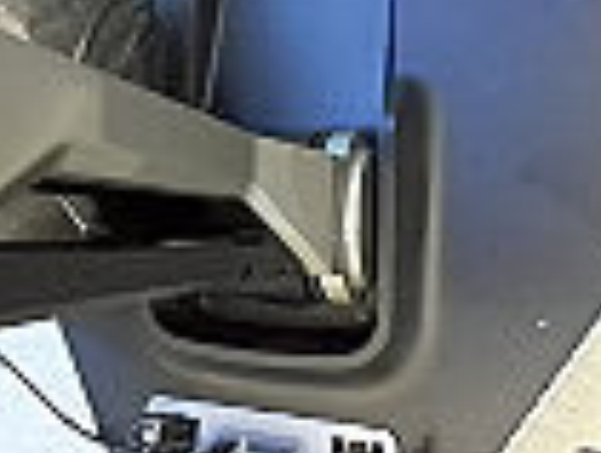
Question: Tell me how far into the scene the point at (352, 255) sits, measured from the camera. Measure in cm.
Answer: 32.0 centimetres

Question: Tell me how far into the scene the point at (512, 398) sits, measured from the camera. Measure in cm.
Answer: 33.6 centimetres

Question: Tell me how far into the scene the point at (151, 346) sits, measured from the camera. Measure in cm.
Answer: 46.8 centimetres

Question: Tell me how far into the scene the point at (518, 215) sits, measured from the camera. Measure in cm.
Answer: 33.6 centimetres

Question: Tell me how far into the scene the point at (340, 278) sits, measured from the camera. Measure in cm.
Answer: 32.2 centimetres

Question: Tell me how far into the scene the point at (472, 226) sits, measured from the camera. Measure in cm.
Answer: 34.4 centimetres

